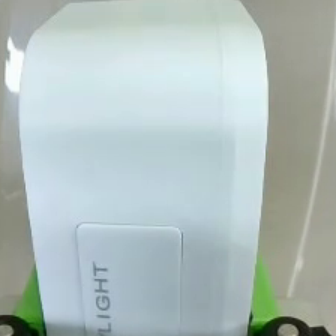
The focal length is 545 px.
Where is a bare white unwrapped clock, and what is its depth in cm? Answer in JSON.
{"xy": [141, 188], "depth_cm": 9.4}
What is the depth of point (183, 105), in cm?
8.8
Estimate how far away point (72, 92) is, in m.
0.091
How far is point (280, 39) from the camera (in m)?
0.216
